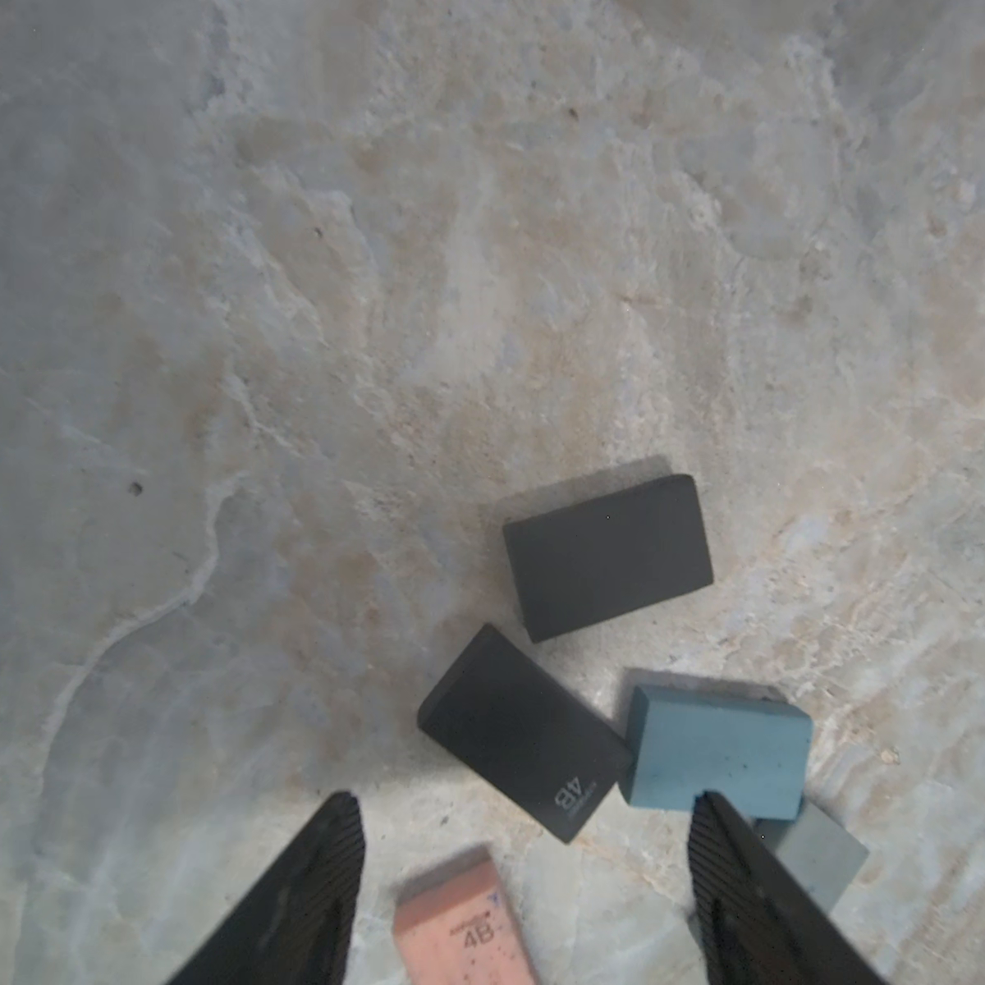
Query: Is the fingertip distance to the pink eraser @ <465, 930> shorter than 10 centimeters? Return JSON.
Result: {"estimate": true}
